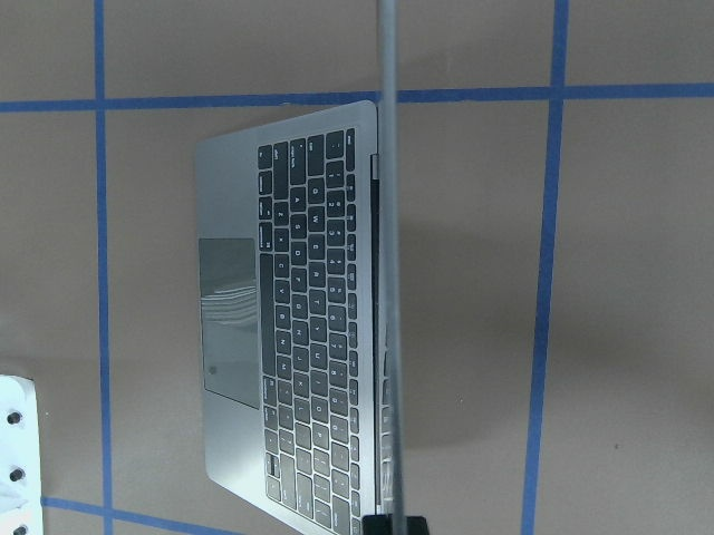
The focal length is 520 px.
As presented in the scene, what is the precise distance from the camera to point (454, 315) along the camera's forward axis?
0.417m

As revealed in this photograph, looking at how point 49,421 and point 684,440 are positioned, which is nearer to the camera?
point 684,440

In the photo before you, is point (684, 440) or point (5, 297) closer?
point (684, 440)

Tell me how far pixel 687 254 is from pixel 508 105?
6.73 inches

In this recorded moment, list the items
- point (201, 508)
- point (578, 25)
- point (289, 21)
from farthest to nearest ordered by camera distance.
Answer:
1. point (201, 508)
2. point (289, 21)
3. point (578, 25)

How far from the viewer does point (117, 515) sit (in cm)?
51.9

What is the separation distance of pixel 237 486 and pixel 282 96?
0.345 m

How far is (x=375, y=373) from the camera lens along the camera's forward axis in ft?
1.079

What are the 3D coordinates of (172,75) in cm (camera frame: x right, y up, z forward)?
(-16.5, 17.4, 46.2)

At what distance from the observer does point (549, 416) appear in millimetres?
409

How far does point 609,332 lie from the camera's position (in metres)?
0.393

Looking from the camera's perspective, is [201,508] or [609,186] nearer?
[609,186]

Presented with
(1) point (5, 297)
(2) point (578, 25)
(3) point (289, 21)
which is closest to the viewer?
(2) point (578, 25)

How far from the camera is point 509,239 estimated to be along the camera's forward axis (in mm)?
403

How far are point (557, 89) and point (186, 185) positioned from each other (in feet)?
1.049

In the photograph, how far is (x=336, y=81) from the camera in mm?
426

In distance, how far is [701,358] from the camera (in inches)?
14.94

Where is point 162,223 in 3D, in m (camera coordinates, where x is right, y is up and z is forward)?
(-0.179, 0.043, 0.478)

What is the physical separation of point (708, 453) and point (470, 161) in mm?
283

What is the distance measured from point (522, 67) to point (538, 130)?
49 mm

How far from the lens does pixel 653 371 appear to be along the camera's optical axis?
38.8 centimetres

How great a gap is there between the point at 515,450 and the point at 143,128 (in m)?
0.429

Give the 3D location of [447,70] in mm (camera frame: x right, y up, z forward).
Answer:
(71, 155, 404)
